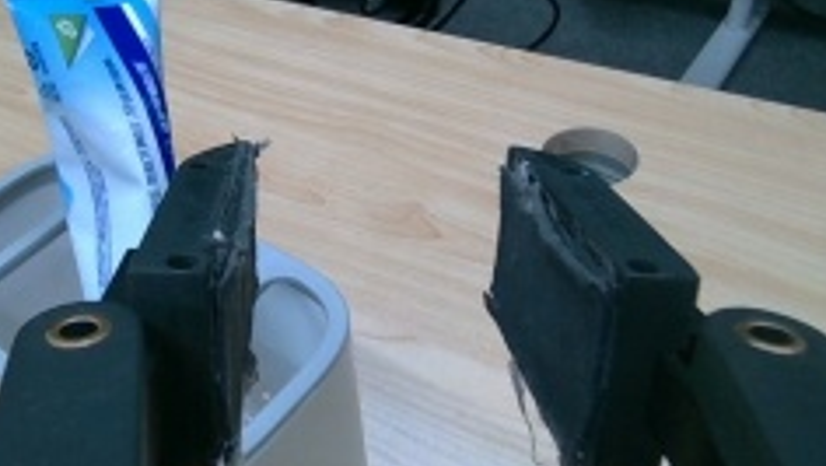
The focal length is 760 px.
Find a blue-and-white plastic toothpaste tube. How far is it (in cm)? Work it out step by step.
Pixel: (85, 15)
Edge pixels: (49, 134), (164, 103)
Apparent size = sqrt((164 - 49)**2 + (134 - 103)**2) = 119 px
True size ~ 3.6 cm
Depth = focal length * true size / apparent size = 760 * 3.6 / 119 = 23.0 cm
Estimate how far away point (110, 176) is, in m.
0.227
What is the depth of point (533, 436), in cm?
29.1
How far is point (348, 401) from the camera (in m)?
0.214
